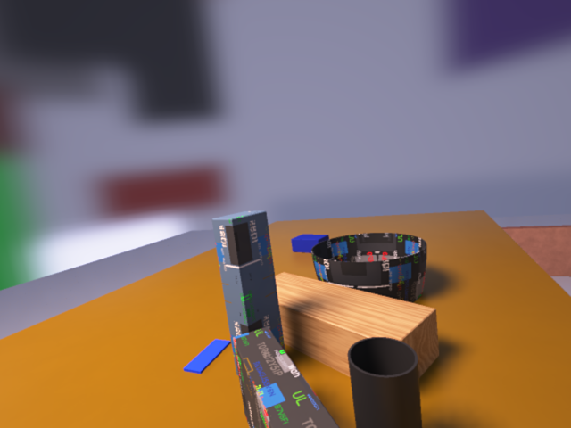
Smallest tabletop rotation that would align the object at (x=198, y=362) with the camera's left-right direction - 68°
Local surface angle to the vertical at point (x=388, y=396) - 1°
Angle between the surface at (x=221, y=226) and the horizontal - 90°
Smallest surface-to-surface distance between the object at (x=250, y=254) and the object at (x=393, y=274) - 134 millimeters
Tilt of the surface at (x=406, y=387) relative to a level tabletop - 89°
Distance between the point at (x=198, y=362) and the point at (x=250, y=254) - 159 millimeters
